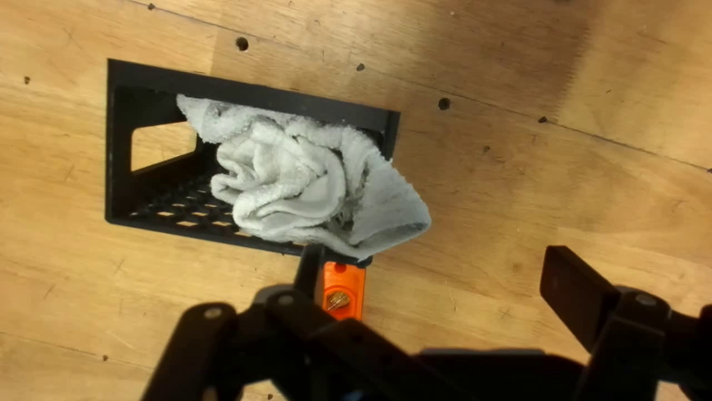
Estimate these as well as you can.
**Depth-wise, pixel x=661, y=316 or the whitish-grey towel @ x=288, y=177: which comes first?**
pixel x=661, y=316

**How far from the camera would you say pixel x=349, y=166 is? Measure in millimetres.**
194 millimetres

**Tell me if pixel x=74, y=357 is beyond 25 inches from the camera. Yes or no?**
no

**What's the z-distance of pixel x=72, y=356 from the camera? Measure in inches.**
14.7 inches

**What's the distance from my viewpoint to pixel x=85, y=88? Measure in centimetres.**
31.3 centimetres

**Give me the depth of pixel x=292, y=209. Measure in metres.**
0.201 metres

